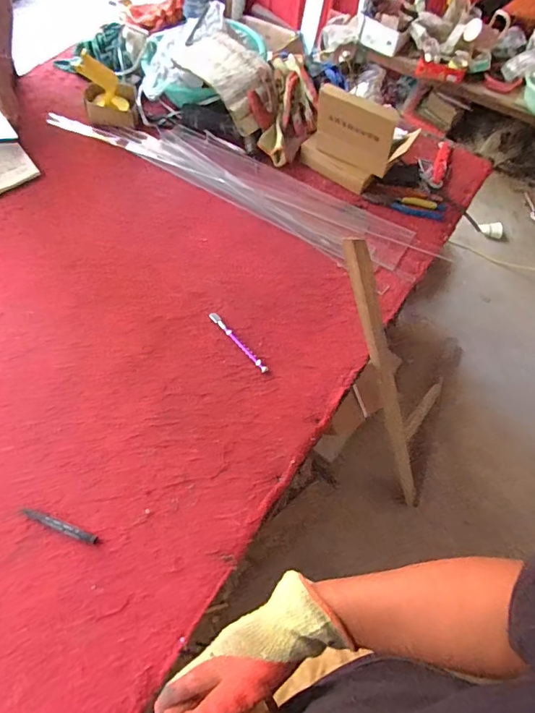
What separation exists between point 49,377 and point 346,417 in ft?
3.173

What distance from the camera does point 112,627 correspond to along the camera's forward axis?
2.053 feet

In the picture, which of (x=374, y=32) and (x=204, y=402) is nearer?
(x=204, y=402)

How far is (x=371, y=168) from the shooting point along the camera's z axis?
1.020 meters

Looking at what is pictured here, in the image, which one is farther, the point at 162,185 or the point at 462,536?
the point at 462,536

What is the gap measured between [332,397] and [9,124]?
1016 millimetres

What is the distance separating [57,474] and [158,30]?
1140 mm

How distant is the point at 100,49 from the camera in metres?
1.189

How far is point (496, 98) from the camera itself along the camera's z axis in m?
2.260

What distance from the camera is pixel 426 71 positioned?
7.131ft

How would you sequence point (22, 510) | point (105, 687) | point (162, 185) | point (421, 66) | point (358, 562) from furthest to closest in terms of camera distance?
point (421, 66)
point (358, 562)
point (162, 185)
point (22, 510)
point (105, 687)

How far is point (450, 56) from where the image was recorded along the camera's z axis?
7.391ft

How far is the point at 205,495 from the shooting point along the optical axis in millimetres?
714

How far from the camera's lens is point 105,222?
0.991 metres

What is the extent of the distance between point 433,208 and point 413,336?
2.744 ft

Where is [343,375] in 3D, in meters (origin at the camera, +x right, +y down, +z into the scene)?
(0.142, 0.036, 0.829)

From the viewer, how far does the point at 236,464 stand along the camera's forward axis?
0.734m

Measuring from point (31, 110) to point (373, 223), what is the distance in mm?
906

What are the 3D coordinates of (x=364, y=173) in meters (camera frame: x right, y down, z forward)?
(0.227, -0.427, 1.028)

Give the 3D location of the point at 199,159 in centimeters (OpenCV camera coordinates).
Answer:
(-16.5, -48.1, 107.4)

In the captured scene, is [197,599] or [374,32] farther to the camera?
[374,32]

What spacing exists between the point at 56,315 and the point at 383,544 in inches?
48.37

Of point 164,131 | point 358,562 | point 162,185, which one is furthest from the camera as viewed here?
point 358,562
